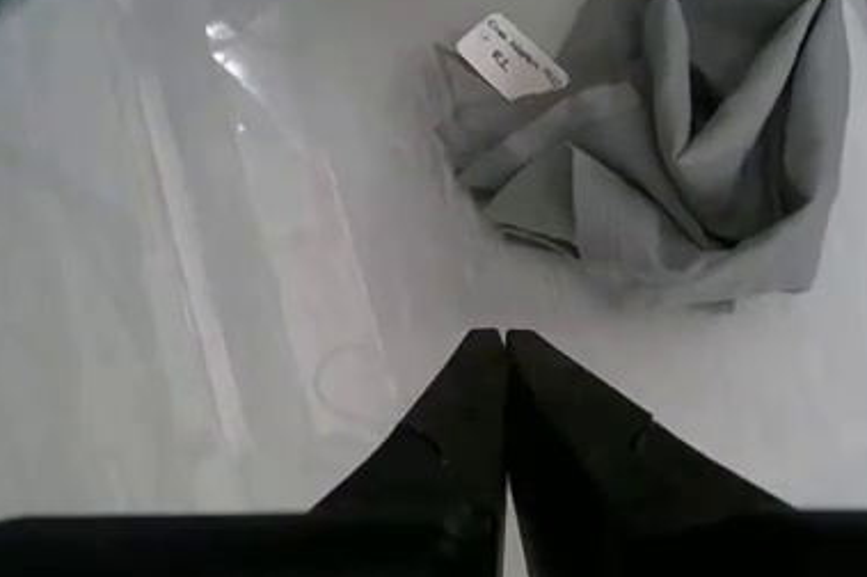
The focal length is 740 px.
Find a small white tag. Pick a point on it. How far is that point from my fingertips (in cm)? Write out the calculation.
Where the fingertips would meet: pixel (511, 359), depth ≈ 10.9 cm
Small white tag: pixel (499, 51), depth ≈ 35.3 cm
Ahead = object depth - fingertip depth = 35.3 - 10.9 = 24.4 cm
Right of the fingertips ≈ 1.8 cm
Down from the fingertips ≈ -10.5 cm
Total distance = √(ahead² + right² + down²) = √(24.4² + 1.8² + (-10.5)²) = 26.6 cm
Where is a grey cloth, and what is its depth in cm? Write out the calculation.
Pixel: (657, 170)
Opposite edges: (447, 120), (845, 120)
Span in the image = 845 - 447 = 398 px
Actual span ≈ 16.2 cm
Depth = focal length × actual span / span in the image = 740 × 16.2 / 398 = 30.1 cm
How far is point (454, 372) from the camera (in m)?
0.09
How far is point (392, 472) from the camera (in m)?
0.06
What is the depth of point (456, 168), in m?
0.34
